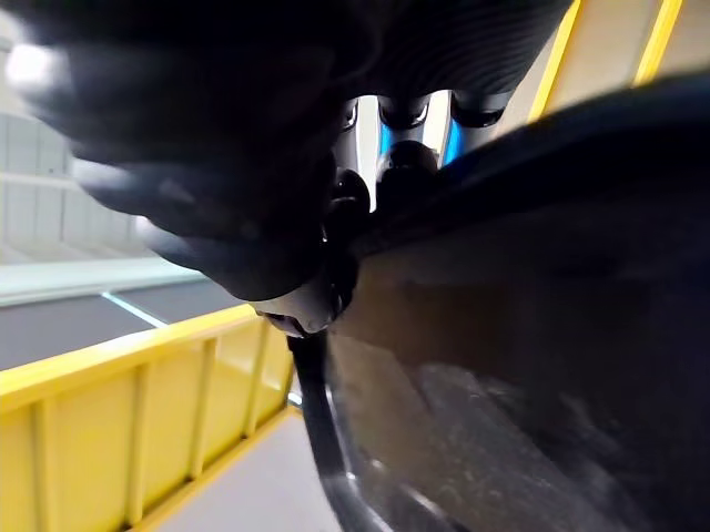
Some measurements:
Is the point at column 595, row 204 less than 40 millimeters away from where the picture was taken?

no

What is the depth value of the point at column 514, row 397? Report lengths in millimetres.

roughly 99 millimeters

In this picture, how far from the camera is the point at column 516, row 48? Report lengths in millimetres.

roughly 66 millimeters

